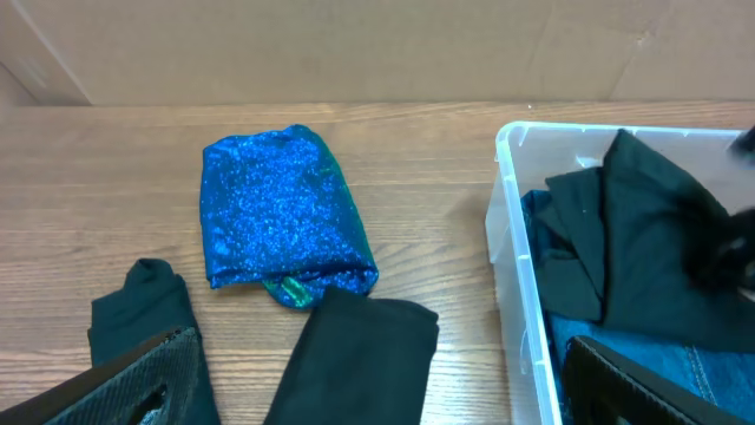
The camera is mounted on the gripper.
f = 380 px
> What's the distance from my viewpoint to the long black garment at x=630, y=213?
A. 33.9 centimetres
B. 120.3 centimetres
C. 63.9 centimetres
A. 33.9 centimetres
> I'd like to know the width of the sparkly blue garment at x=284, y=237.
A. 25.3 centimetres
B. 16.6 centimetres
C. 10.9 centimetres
B. 16.6 centimetres
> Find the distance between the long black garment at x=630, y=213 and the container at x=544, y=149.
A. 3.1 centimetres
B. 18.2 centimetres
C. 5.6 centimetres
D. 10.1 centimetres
D. 10.1 centimetres
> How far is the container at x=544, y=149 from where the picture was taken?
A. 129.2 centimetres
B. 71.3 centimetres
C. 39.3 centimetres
C. 39.3 centimetres
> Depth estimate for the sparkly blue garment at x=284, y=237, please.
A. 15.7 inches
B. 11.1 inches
A. 15.7 inches
